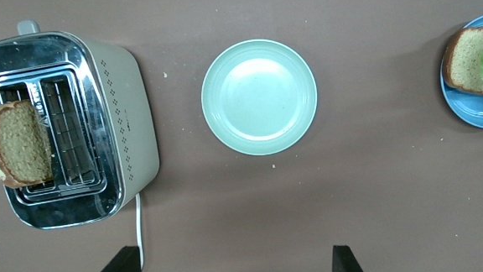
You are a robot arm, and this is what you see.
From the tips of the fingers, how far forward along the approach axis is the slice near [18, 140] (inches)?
9.0 in

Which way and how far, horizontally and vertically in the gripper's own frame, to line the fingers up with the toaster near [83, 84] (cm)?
20.6 cm left / 9.7 cm up

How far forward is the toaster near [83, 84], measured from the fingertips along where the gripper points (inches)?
9.6 in

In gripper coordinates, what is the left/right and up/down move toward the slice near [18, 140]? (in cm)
28.1 cm left / 2.9 cm up

